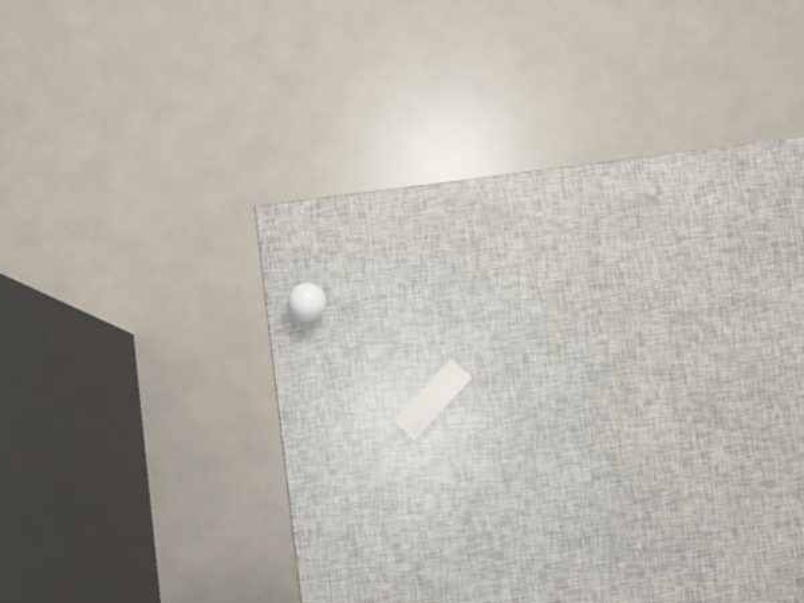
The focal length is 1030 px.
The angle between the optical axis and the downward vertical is 8 degrees.
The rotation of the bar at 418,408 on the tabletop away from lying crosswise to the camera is 47 degrees.
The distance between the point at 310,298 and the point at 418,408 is 159 millimeters.
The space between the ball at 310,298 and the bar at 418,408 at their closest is 128 millimeters.
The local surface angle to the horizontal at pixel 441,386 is 0 degrees.
